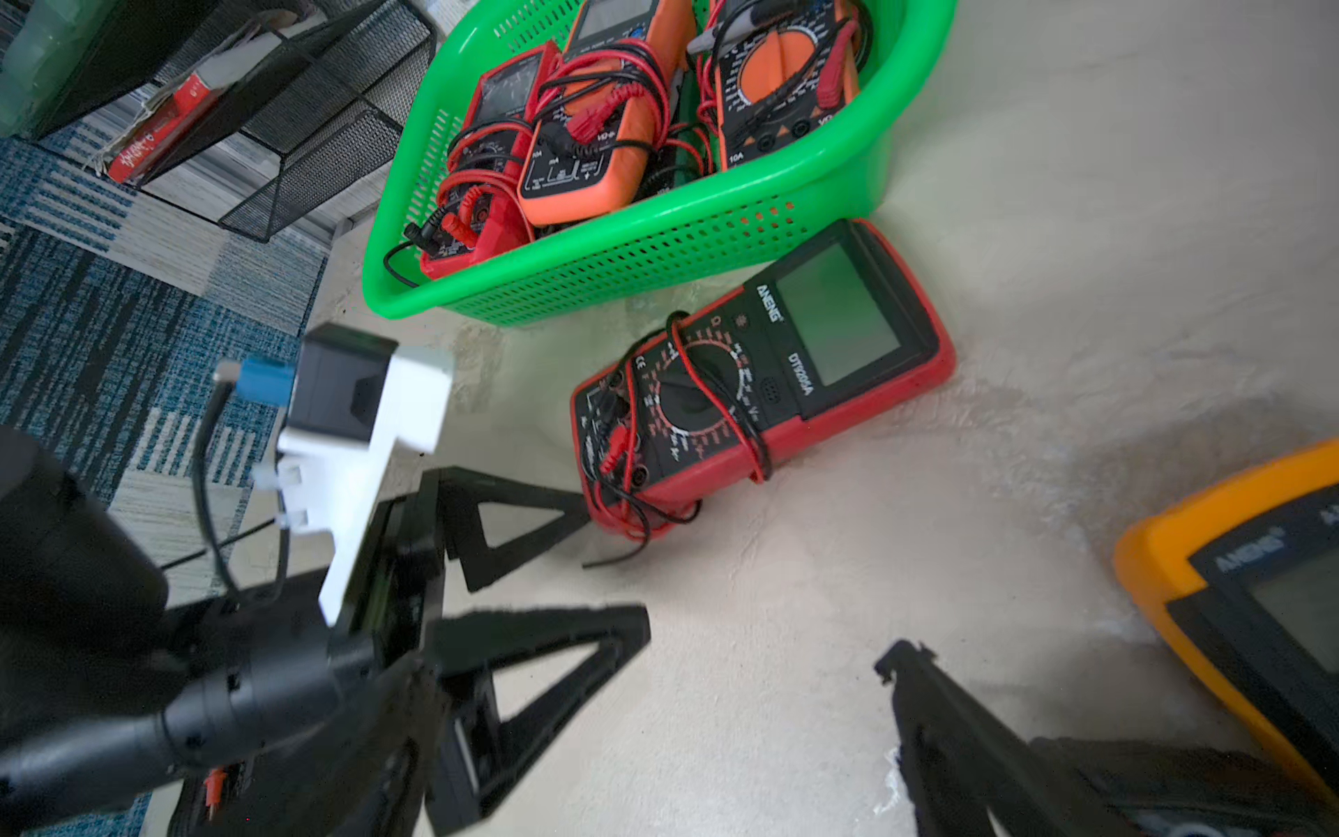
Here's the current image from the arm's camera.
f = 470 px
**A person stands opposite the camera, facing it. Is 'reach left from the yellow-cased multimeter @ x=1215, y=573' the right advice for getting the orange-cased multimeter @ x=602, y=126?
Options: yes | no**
no

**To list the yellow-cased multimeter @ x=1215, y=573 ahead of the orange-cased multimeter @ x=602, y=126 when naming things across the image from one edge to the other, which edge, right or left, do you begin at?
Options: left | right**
right

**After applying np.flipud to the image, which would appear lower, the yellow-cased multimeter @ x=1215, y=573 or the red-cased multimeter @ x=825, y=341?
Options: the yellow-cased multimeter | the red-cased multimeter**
the red-cased multimeter

